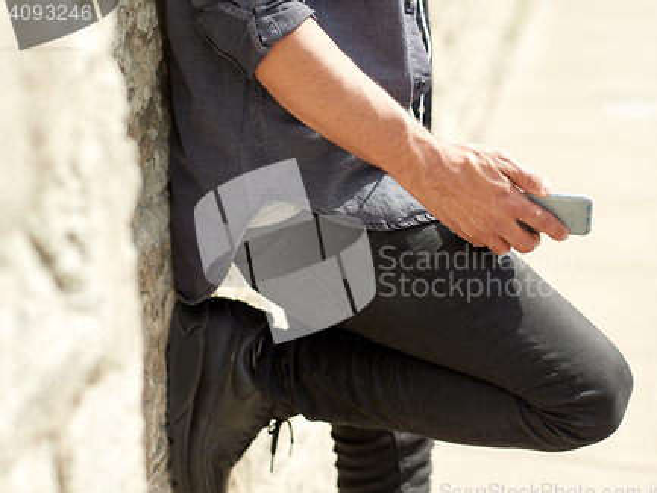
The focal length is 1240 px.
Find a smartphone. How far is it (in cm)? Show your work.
Position in the image: (566, 211)
Opposite edges: (525, 194), (590, 217)
Span in pixels = sqrt((590 - 525)^2 + (217 - 194)^2) = 69 px
Real span ≈ 6.9 cm
Depth = focal length * real span / span in pixels = 1240 * 6.9 / 69 = 124.0 cm
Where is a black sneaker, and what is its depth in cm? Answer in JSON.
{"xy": [214, 395], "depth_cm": 132.1}
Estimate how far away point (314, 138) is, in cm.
120.9
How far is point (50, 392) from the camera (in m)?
0.97
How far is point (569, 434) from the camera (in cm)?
125.7
